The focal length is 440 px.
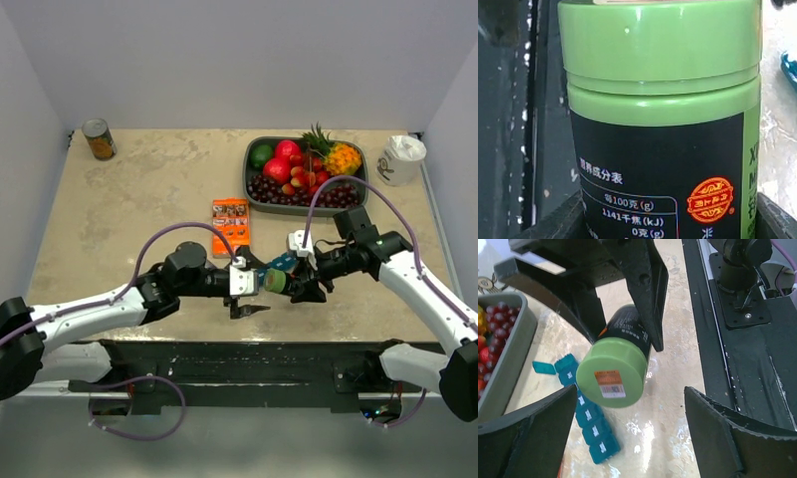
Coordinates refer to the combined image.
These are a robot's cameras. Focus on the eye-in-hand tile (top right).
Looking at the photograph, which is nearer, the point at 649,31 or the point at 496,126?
the point at 649,31

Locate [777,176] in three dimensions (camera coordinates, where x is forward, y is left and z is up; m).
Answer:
(0.266, -0.089, -0.036)

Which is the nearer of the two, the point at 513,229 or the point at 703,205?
the point at 703,205

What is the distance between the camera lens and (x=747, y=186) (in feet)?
0.354

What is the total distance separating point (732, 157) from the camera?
0.331ft

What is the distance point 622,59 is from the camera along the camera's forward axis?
0.091 meters

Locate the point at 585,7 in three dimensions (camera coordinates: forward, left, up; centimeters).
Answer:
(9.3, 1.0, 2.3)

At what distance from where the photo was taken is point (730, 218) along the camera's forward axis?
105 mm

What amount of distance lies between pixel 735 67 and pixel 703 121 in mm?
14

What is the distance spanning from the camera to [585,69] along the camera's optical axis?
0.320ft

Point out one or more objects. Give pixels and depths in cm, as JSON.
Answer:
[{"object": "pill bottle", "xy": [664, 197], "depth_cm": 9.9}]

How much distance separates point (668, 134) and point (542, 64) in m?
0.237

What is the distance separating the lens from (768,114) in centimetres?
27.4

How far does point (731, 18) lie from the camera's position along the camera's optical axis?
91mm

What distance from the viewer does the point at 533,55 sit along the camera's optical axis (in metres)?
0.317

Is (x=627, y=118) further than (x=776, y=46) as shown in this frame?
No
